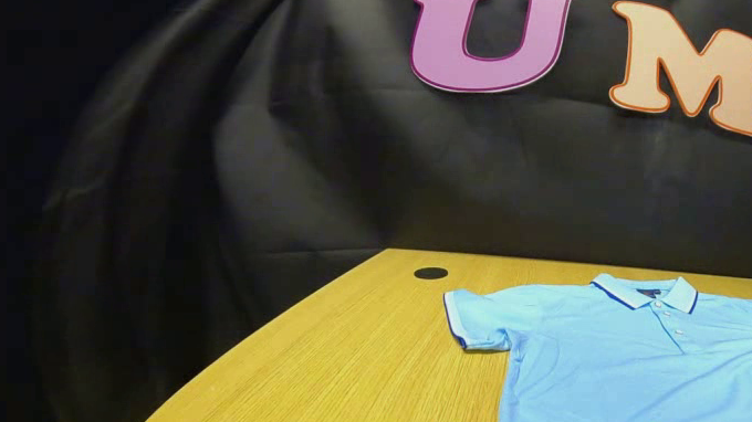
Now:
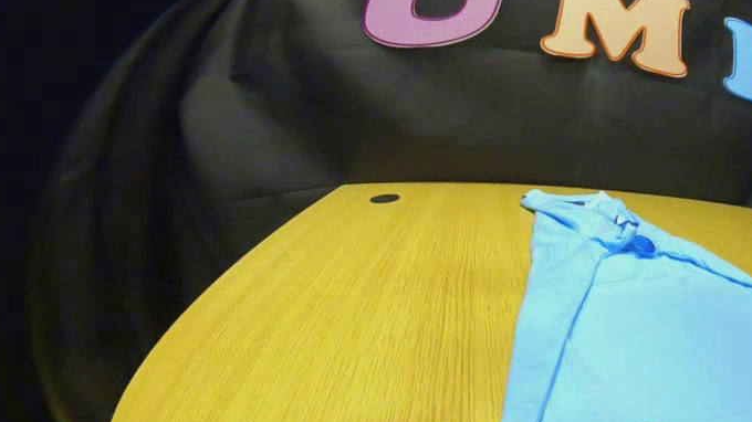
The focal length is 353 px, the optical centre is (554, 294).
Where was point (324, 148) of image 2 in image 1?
[368, 203]
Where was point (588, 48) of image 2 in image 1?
[662, 101]
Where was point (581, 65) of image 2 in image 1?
[653, 121]
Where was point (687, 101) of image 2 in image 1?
out of view
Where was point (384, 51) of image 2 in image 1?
[434, 94]
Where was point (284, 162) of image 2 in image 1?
[325, 216]
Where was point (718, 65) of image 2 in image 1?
out of view
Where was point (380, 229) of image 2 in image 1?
[419, 316]
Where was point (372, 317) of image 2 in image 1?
out of view
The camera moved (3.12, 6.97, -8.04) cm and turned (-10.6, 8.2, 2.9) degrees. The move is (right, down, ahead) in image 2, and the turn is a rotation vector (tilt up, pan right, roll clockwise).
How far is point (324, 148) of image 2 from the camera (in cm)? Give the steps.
In image 1: (368, 203)
Lens distortion: too large to triangulate
Depth by eye ≈ 54.3 cm
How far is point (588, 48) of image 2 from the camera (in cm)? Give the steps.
In image 1: (662, 101)
Lens distortion: too large to triangulate
Depth by eye ≈ 53.9 cm
